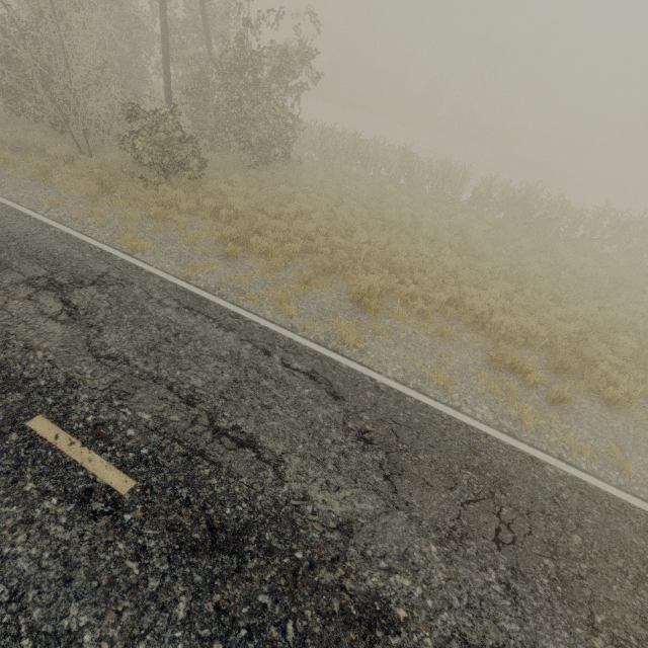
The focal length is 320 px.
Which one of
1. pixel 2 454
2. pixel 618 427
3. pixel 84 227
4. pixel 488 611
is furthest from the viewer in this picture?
pixel 84 227

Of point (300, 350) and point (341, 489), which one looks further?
point (300, 350)

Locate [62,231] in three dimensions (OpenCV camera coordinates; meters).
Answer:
(-6.56, -2.32, 8.12)

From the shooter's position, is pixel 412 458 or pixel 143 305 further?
pixel 143 305

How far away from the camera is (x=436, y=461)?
16.1ft

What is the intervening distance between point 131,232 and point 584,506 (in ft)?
37.3

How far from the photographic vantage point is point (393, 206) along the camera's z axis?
13.9 meters

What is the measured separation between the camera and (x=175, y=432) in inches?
177

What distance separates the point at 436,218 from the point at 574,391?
30.4 ft

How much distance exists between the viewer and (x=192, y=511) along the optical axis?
3785mm

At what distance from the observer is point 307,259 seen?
9.13m

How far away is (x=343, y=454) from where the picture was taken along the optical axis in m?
4.70

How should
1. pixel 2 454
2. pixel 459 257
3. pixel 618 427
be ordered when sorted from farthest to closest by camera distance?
pixel 459 257
pixel 618 427
pixel 2 454

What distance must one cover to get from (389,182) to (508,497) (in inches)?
590

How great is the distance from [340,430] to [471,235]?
10.0 metres

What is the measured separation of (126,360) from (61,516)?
2333mm

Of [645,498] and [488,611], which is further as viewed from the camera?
[645,498]

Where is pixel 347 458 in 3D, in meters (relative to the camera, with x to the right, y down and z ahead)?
(0.34, 1.93, 4.66)

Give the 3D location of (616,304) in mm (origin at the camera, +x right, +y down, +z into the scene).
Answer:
(9311, -629, 10328)

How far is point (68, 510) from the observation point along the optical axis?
3594 millimetres
